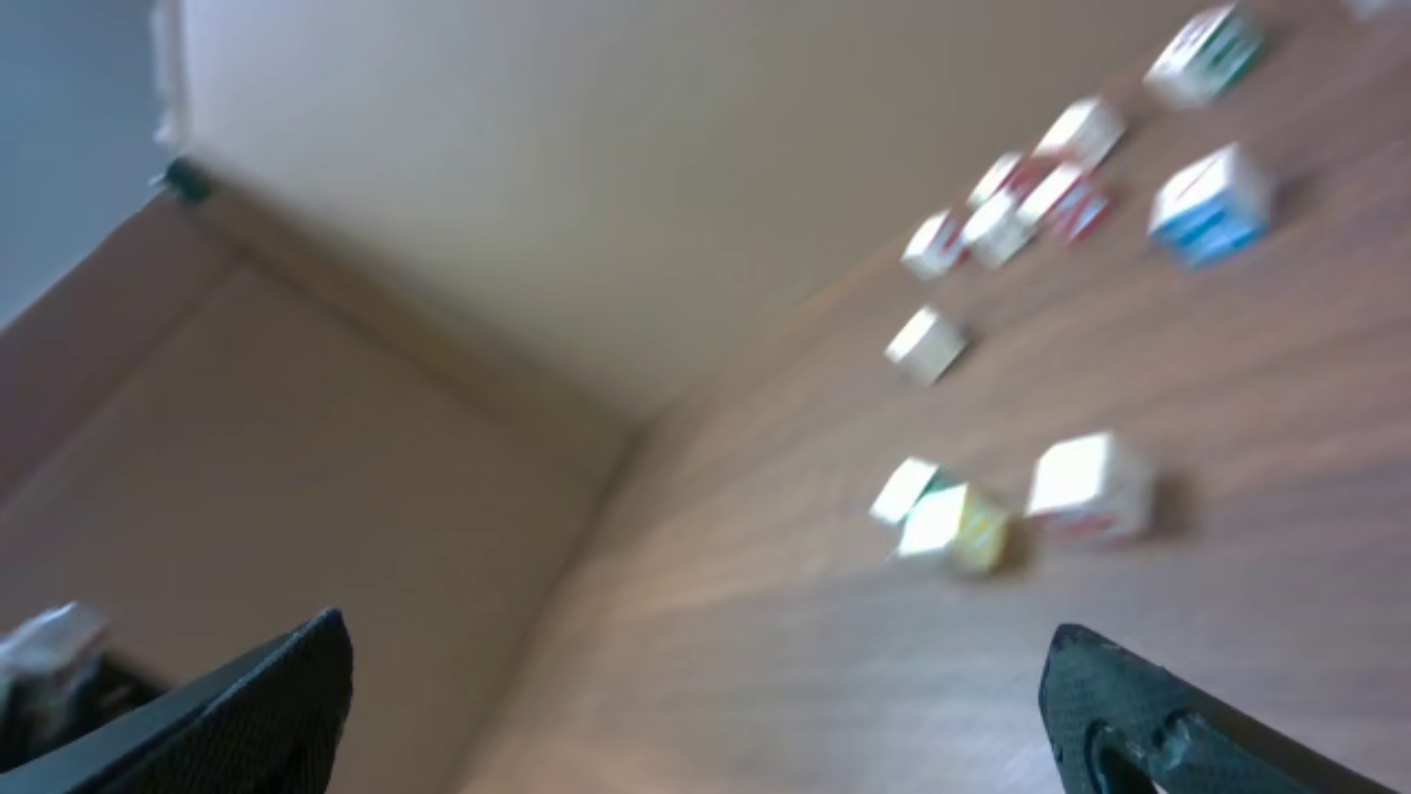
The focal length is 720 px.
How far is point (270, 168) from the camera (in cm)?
101.2
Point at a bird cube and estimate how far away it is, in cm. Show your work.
Position in the image: (1213, 206)
Edge pixels: (1188, 166), (1234, 252)
Apparent size = sqrt((1234 - 1188)^2 + (252 - 166)^2) = 98 px
Physical size: about 4.5 cm
Depth = focal length * physical size / apparent size = 720 * 4.5 / 98 = 33.1 cm
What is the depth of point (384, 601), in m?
0.943
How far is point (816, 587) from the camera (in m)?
0.450
